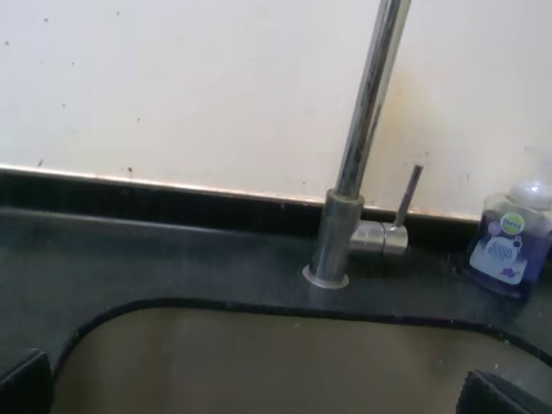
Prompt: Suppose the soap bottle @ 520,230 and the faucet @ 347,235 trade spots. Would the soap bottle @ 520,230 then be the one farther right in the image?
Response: no

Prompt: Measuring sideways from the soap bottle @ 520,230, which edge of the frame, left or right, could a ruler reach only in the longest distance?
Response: left

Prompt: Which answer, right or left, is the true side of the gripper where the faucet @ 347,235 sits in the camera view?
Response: right

